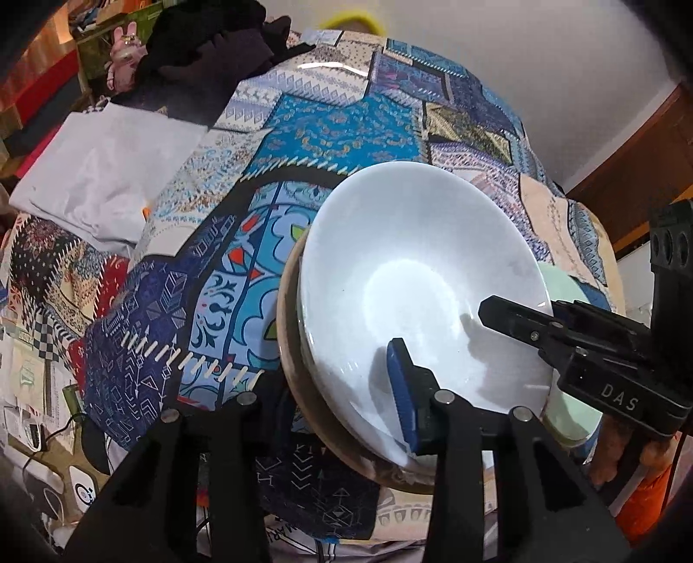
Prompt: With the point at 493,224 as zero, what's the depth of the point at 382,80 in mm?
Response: around 339 mm

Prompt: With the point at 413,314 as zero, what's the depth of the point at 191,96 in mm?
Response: around 171 mm

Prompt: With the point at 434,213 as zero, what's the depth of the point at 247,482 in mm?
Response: around -99 mm

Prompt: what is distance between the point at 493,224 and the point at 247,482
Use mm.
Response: around 168 mm

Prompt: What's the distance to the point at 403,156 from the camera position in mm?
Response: around 300 mm

